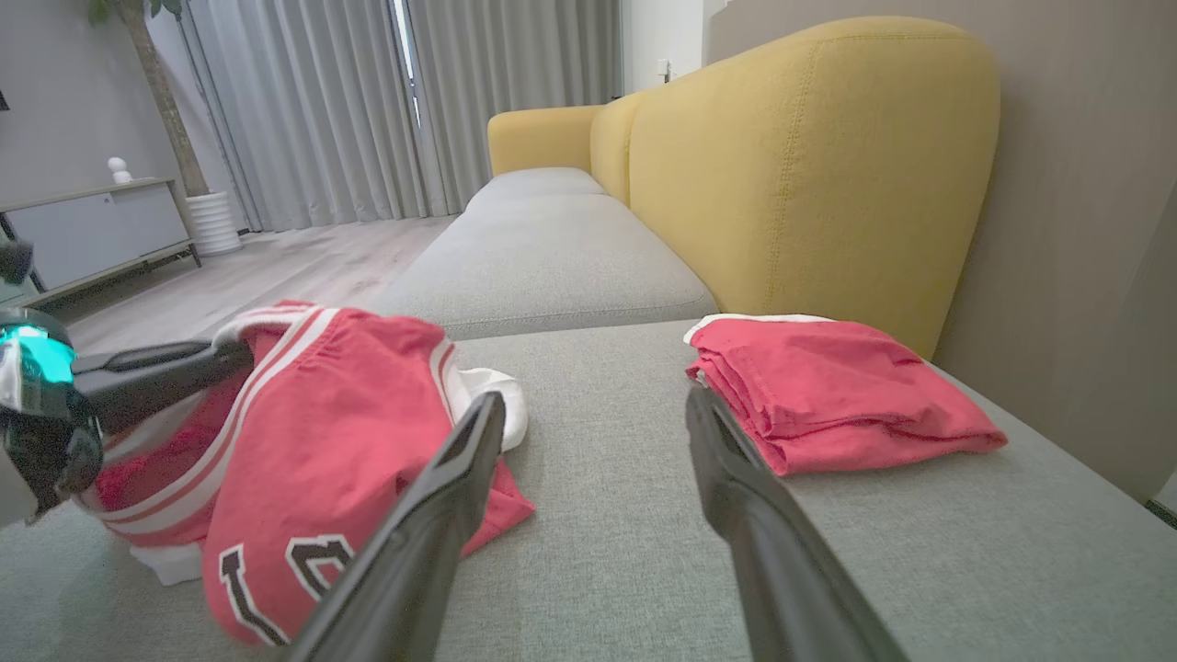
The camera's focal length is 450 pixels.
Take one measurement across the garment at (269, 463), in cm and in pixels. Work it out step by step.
True span ~ 17.7 cm
Endpoints: (165, 581), (399, 317)
Span in pixels = sqrt((399 - 165)**2 + (581 - 317)**2) = 353 px
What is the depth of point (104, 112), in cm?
232.0
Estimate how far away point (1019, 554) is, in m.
0.217
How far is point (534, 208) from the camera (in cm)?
125.1
